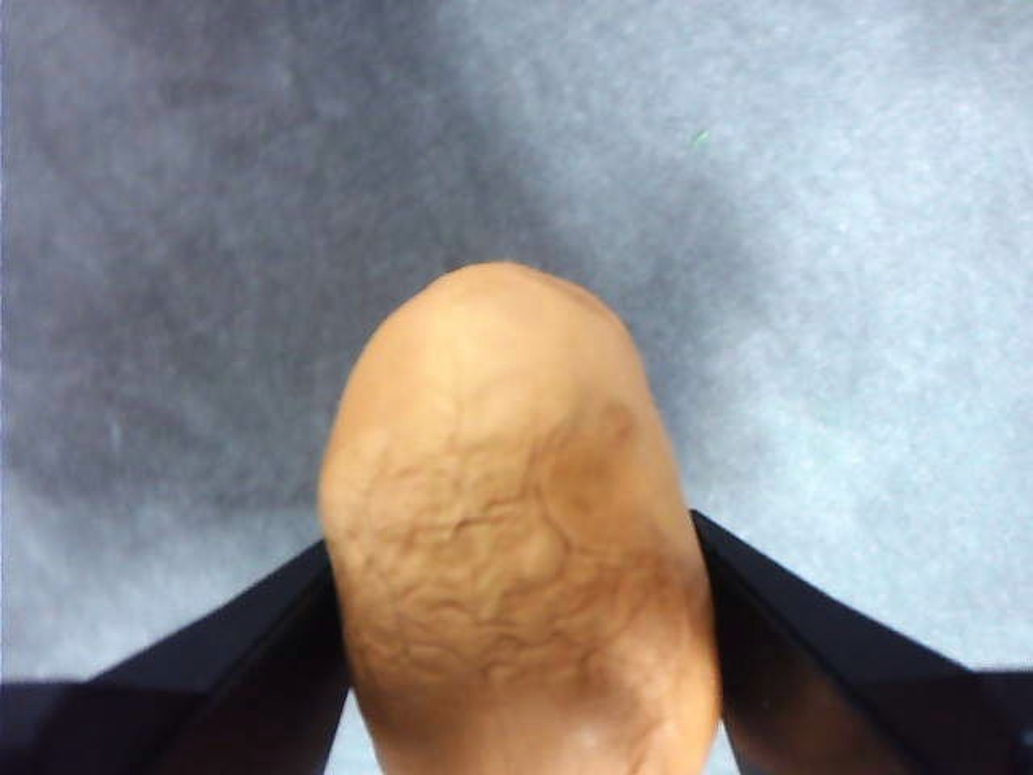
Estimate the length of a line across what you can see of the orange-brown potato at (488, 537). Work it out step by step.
Physical size ≈ 4.7 cm
Opposite edges: (334, 568), (684, 498)
Size in pixels = sqrt((684 - 334)^2 + (568 - 498)^2) = 357 px
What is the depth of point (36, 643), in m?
0.14
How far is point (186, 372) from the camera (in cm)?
13.6
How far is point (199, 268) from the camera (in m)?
0.13
